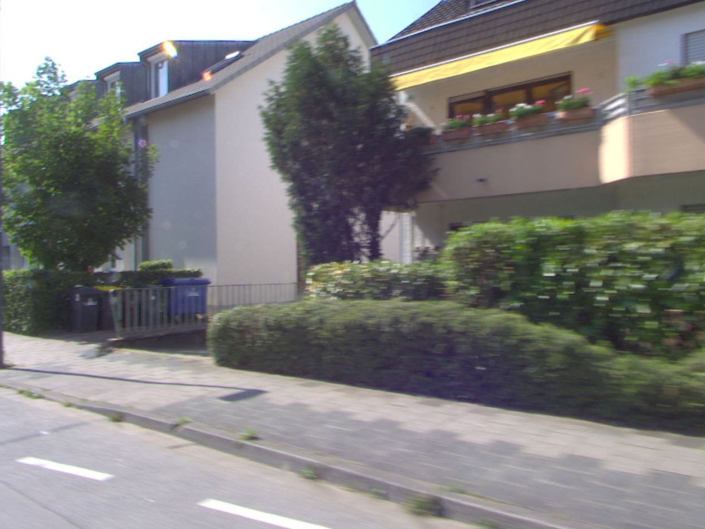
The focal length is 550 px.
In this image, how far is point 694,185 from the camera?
9203 mm

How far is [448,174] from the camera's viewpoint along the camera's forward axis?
10.8m

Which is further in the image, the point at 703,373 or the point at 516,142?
the point at 516,142

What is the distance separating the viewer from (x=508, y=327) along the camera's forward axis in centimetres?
559

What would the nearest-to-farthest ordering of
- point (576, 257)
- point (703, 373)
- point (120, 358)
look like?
point (703, 373)
point (576, 257)
point (120, 358)

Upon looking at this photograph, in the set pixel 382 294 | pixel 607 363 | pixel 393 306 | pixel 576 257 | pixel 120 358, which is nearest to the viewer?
pixel 607 363

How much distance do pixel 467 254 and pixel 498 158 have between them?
12.8 ft

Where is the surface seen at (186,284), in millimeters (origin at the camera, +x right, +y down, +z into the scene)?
(-4589, 530, 15400)

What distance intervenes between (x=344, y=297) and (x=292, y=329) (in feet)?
4.07

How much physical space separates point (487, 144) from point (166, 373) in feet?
22.4

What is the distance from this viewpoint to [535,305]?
639cm

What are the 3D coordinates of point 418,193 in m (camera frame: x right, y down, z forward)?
(1.32, -1.36, 11.02)

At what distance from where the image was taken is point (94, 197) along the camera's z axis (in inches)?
553

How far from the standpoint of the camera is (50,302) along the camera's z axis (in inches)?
528

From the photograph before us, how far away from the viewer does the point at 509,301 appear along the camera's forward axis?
21.6ft

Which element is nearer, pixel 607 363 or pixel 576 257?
pixel 607 363

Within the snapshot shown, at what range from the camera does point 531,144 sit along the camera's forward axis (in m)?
9.77

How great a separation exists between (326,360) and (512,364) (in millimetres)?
2609

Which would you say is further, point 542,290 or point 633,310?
point 542,290

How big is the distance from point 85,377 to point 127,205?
8269 millimetres

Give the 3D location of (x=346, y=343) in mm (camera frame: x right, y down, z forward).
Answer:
(-67, 958, 6938)

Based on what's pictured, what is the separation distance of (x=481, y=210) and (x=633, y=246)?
670 cm

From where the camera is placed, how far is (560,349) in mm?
5213
